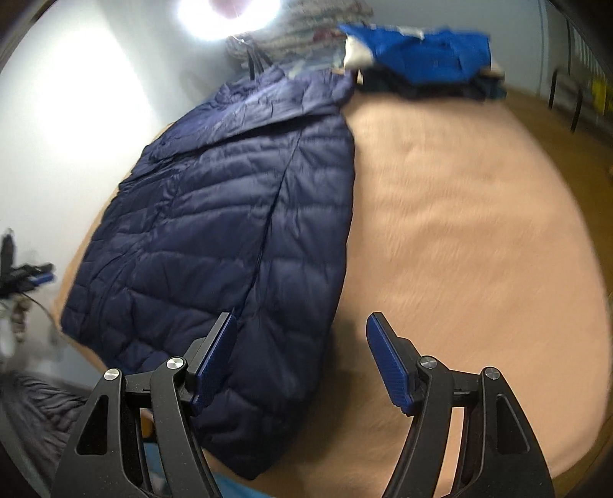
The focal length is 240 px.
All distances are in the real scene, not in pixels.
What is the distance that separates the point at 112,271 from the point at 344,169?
12.42 inches

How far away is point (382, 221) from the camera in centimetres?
19.2

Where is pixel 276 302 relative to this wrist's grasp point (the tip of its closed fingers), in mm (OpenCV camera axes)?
(-19, -4, 30)

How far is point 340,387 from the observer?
0.133m

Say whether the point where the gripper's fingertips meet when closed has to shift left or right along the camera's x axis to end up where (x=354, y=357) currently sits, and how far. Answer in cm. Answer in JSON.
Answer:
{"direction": "right", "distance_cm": 3.3}

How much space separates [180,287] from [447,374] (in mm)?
214

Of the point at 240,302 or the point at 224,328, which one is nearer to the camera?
the point at 224,328

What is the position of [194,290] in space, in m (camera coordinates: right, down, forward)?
(-0.096, 0.032, 0.193)

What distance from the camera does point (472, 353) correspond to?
115 millimetres

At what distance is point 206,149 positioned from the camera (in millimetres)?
357

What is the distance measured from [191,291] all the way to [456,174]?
28.5cm

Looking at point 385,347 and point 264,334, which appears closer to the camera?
point 385,347

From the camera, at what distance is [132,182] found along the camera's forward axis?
16.66 inches

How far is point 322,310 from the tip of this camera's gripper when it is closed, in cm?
1.9

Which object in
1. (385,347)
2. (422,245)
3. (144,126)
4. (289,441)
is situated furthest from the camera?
(144,126)

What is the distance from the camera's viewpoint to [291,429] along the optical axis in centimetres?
12.2

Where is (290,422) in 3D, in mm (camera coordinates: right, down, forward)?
(-7, 108, 123)

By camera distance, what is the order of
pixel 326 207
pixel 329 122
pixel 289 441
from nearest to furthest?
pixel 289 441
pixel 326 207
pixel 329 122

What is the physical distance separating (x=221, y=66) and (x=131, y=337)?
4.195 ft

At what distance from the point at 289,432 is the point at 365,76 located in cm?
50.6

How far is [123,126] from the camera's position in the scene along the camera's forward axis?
50.6 centimetres

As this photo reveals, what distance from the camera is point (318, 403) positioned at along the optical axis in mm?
131

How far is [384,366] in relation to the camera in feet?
0.283

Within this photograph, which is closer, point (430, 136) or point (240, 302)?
point (240, 302)

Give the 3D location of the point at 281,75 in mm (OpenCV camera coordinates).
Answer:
(-56, -473, 485)

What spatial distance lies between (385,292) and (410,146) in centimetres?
18.7

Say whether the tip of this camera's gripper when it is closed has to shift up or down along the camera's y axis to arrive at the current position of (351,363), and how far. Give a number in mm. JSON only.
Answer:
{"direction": "down", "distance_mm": 35}
